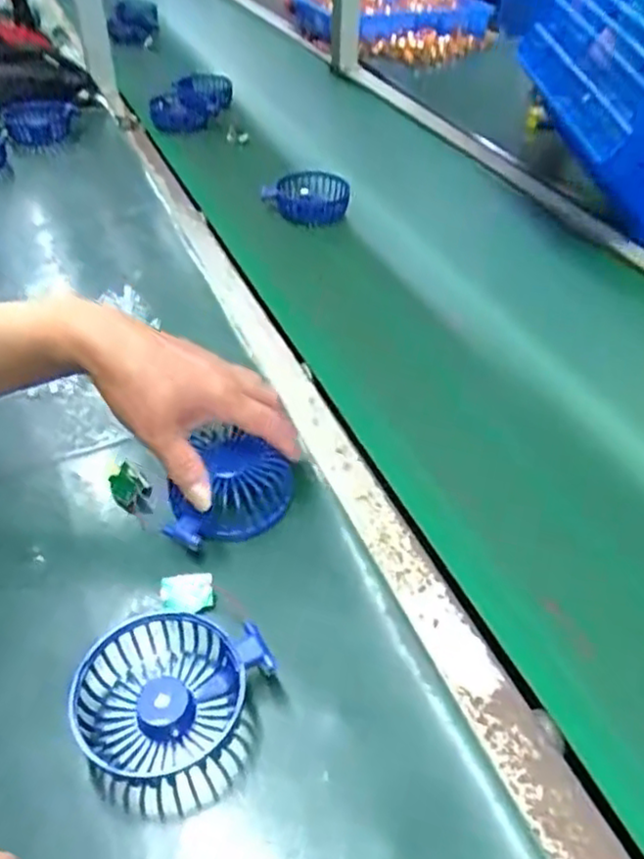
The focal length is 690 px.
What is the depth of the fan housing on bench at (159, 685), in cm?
38.2
